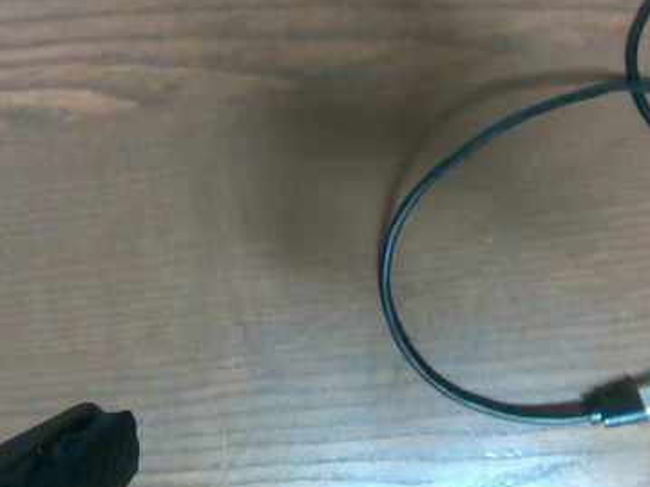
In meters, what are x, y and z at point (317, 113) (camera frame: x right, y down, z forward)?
(-0.002, -0.059, 0.268)

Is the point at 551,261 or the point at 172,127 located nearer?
the point at 551,261

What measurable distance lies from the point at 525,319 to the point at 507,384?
0.029 metres

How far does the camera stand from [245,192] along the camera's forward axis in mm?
268

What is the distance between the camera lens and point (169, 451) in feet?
0.857

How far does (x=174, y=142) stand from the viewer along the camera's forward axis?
27.6 cm

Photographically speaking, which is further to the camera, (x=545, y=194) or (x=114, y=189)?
(x=114, y=189)

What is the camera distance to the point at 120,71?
0.283m

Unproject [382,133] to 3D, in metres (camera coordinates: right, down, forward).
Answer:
(0.027, -0.050, 0.263)

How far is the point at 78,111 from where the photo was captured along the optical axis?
284mm

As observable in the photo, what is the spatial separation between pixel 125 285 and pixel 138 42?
0.112 meters

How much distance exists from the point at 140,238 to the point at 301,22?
0.399ft

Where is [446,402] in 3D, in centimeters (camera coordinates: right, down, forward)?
(5.2, 6.8, 24.6)

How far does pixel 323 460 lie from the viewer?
25.1 centimetres

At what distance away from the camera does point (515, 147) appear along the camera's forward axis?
9.97 inches

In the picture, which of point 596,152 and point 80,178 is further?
point 80,178

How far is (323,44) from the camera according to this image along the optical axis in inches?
10.66

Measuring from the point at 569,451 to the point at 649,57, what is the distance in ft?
0.589

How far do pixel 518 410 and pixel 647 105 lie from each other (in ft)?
0.481

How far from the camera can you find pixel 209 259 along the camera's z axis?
0.878 ft

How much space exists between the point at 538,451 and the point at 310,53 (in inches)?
7.96
